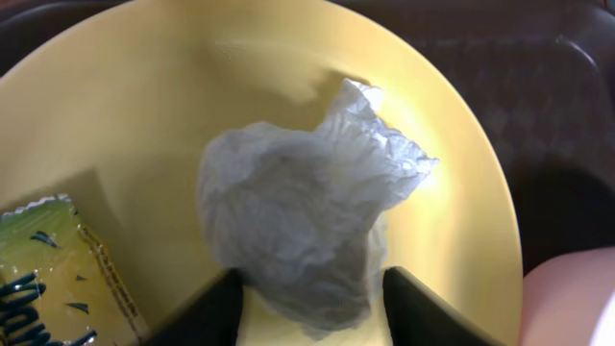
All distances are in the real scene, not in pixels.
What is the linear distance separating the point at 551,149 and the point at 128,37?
0.624 feet

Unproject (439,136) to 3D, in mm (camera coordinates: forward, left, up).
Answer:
(124, -52, 15)

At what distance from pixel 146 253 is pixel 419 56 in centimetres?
12.4

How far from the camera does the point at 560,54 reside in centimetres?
16.3

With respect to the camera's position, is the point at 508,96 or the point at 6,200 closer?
the point at 6,200

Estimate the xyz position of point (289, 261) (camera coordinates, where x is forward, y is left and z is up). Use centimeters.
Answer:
(9.8, 0.6, -2.7)

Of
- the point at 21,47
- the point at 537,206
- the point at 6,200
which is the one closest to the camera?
the point at 6,200

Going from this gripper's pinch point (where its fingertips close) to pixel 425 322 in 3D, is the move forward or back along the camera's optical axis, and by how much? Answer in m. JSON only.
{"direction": "back", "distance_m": 0.034}

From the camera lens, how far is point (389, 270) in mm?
89

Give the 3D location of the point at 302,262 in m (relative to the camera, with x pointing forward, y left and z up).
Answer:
(0.098, 0.002, -0.028)

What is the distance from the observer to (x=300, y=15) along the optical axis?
0.372 feet

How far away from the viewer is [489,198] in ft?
0.40

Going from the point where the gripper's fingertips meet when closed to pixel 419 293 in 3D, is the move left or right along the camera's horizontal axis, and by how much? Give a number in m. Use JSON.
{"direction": "right", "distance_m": 0.027}

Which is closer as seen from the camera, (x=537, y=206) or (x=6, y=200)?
(x=6, y=200)

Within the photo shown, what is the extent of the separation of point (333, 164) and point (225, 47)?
60 mm

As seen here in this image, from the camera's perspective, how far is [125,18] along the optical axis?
10.2cm

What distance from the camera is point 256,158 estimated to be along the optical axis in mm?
102

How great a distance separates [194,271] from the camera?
11.3 centimetres

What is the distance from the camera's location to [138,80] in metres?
0.11

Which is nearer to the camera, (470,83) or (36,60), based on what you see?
(36,60)

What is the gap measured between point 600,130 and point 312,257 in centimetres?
17.0

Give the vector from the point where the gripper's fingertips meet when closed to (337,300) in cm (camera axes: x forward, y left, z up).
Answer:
(0.2, -1.0, -0.6)

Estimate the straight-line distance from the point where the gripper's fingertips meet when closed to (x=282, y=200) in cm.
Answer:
2.7

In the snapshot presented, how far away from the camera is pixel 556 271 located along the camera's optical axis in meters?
0.12

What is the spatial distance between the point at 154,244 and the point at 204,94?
0.189 feet

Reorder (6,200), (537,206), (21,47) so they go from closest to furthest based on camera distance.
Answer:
(6,200), (21,47), (537,206)

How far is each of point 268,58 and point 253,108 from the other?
0.064ft
